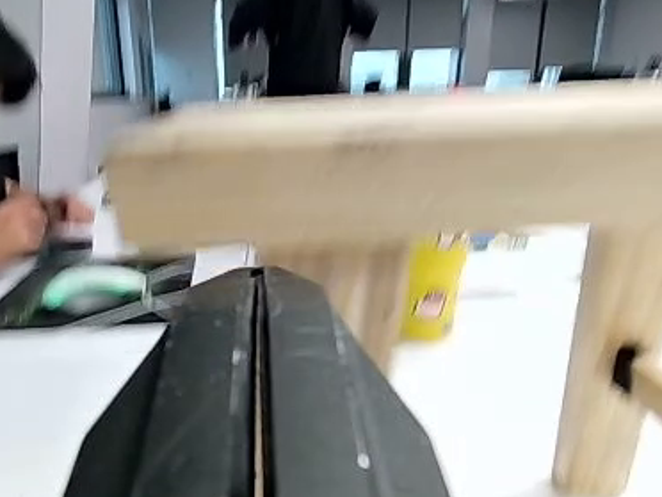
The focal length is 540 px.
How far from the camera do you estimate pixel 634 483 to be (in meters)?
0.369

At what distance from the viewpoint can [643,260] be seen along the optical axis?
0.270 metres

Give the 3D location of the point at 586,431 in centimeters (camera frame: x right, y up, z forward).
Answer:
(14.1, -10.3, 32.9)

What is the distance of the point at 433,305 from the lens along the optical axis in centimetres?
53.6

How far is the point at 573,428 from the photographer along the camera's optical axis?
332 mm

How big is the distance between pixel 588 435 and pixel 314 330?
310 millimetres

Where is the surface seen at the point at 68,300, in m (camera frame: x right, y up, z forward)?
(-0.308, -0.061, 0.595)

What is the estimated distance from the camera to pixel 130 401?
61mm

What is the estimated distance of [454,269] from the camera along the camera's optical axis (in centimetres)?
53.1

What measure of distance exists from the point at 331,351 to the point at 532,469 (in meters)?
0.359

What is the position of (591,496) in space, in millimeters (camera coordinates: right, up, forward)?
(154, -149, 353)

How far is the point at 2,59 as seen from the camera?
0.638m

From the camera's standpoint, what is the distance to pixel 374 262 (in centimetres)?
13.5

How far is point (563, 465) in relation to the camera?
0.350 meters
